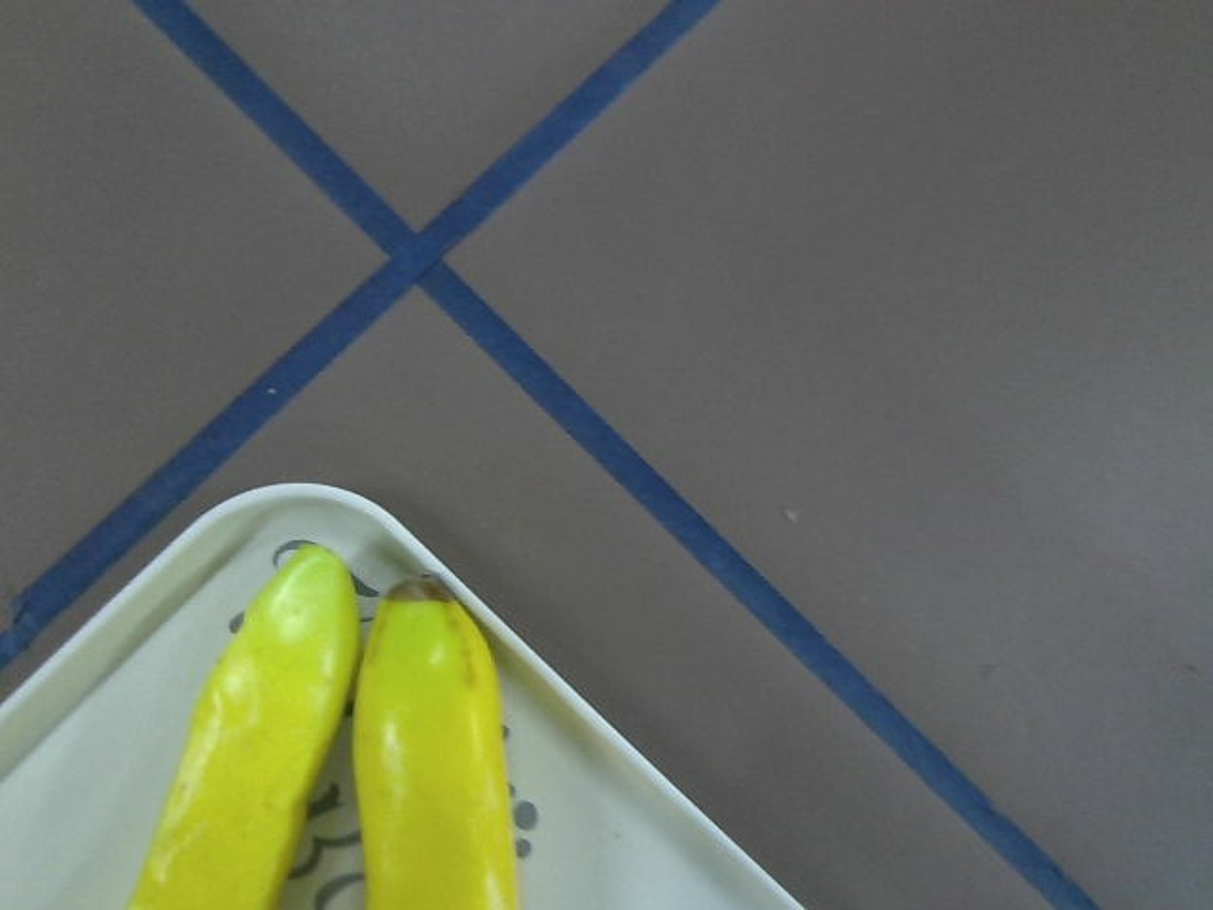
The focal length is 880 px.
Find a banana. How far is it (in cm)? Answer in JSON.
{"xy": [431, 787], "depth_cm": 21.6}
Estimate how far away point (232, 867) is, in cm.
21.4
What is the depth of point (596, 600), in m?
0.259
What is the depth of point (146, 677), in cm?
23.6
